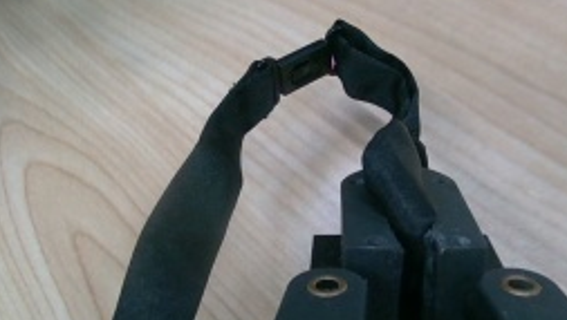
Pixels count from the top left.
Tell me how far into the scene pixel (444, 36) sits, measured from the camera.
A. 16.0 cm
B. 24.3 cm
A. 16.0 cm

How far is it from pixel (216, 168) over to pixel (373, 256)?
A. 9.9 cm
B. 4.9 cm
B. 4.9 cm

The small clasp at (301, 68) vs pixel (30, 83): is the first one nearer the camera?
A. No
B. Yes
B. Yes

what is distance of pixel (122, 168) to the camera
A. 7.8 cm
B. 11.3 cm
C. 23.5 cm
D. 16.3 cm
D. 16.3 cm

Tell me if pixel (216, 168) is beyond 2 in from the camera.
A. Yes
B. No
A. Yes

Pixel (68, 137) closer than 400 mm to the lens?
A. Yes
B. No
A. Yes

